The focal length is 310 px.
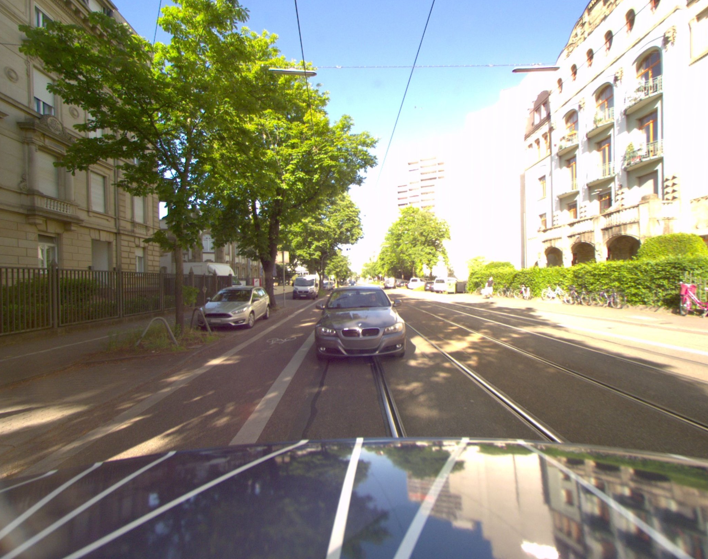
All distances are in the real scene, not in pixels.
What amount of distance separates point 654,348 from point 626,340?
78 centimetres

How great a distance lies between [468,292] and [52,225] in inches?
1179

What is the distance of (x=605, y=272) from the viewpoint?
45.4 ft

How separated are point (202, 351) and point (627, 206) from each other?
24.2 meters

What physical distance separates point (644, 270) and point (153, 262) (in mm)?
28028

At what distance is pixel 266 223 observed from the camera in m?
18.7

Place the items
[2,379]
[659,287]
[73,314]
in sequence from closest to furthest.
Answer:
[2,379] → [73,314] → [659,287]

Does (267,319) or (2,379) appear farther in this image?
(267,319)

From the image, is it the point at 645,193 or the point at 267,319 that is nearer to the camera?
the point at 267,319

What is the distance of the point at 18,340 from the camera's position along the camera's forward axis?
26.7ft

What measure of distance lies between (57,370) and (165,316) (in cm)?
845

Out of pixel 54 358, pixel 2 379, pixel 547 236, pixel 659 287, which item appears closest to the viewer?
pixel 2 379

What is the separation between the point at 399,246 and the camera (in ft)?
186

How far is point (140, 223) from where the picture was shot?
21.6m

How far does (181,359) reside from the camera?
6998 mm

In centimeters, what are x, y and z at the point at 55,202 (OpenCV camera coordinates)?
(-1423, -365, 1523)

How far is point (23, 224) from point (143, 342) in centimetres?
1212

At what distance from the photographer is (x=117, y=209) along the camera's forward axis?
19.6 metres

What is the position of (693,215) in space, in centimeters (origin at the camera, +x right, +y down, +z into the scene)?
(1734, -327, 1560)

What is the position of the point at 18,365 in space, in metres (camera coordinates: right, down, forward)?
(-6.89, 1.78, 6.56)

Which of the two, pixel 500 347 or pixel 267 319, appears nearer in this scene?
pixel 500 347

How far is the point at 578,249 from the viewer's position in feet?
75.6

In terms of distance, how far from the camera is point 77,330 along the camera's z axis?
976cm
